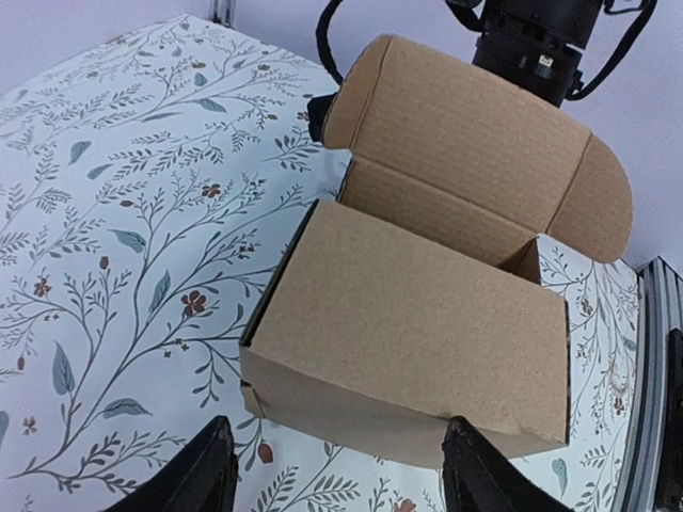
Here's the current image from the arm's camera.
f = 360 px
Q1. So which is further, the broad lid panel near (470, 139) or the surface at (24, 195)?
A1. the surface at (24, 195)

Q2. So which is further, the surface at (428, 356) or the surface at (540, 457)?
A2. the surface at (540, 457)

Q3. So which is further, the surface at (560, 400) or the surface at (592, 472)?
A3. the surface at (592, 472)

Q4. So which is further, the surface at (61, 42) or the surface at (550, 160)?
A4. the surface at (61, 42)

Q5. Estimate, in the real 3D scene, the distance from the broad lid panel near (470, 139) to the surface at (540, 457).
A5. 201 mm

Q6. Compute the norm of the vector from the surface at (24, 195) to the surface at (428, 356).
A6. 303 mm

